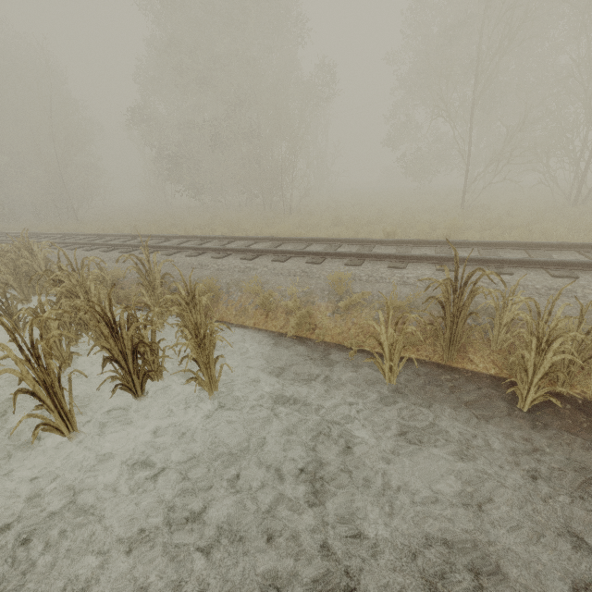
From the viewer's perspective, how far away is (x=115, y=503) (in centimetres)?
306

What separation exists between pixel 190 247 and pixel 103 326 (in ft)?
19.6

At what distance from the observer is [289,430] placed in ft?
12.3

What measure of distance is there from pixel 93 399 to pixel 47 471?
1242 mm

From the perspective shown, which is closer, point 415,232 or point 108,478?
point 108,478

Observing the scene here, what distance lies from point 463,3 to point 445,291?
86.7ft

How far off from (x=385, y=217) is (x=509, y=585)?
14092 mm

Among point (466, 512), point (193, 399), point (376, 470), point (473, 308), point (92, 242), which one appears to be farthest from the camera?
point (92, 242)

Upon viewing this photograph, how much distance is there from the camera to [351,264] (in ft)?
23.0

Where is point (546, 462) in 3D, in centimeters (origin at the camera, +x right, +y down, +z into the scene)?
(260, 173, 308)

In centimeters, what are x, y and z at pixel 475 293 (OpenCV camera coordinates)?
(235, -3, 387)

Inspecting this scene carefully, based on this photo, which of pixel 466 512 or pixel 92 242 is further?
pixel 92 242

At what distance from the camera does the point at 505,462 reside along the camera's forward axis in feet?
10.2

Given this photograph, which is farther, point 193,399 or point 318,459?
point 193,399

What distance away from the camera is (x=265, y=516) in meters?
2.83

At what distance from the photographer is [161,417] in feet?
13.5

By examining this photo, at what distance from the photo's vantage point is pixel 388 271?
654cm

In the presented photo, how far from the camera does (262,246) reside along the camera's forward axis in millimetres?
9648

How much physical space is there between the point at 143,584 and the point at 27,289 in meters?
8.85

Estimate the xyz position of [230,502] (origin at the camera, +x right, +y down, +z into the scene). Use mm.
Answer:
(-656, 2079, 2977)

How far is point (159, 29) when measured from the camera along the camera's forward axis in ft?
68.9

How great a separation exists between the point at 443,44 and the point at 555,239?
14718 millimetres

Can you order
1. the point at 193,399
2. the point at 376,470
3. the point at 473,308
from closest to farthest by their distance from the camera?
the point at 376,470 < the point at 193,399 < the point at 473,308
